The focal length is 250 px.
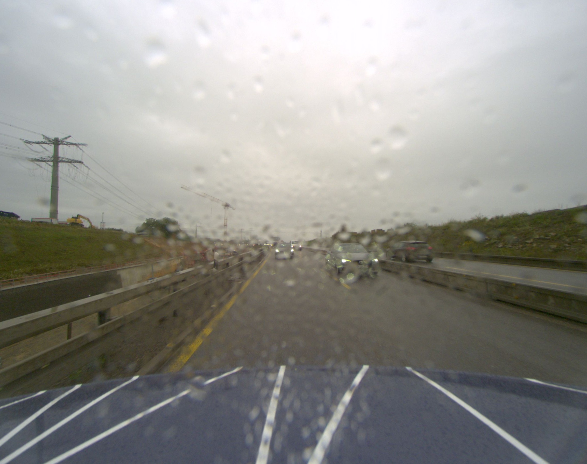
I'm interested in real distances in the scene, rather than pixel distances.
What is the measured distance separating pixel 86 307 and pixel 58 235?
78.2 ft

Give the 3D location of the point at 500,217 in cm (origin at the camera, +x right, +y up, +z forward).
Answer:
(2339, 163, 2907)

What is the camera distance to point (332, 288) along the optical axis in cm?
859

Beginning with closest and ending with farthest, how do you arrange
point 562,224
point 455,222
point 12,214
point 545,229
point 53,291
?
1. point 562,224
2. point 545,229
3. point 455,222
4. point 53,291
5. point 12,214

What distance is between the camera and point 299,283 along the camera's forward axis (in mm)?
9683

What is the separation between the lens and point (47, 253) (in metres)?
46.5

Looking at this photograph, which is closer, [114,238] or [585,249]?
[585,249]

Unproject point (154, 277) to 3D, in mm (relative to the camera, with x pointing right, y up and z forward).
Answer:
(-38321, -12487, 64932)

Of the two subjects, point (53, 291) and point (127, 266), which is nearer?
point (53, 291)

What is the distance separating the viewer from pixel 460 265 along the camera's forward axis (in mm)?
15235

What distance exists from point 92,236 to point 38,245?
717 inches

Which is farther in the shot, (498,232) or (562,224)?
(498,232)

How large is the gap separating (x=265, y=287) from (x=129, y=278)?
6657cm

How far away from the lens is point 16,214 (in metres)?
54.4

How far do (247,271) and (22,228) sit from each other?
6483 cm

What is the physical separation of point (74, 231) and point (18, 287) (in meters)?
32.3

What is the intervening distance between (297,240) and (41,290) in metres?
42.9

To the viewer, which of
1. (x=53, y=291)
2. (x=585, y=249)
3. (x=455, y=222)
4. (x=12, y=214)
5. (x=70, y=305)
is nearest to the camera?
(x=585, y=249)

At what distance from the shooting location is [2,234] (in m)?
43.7

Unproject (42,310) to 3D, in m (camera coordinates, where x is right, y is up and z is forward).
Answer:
(-40.24, -12.51, 36.85)

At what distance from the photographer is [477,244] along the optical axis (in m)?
26.6

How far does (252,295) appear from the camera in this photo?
763cm

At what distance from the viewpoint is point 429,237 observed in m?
36.3
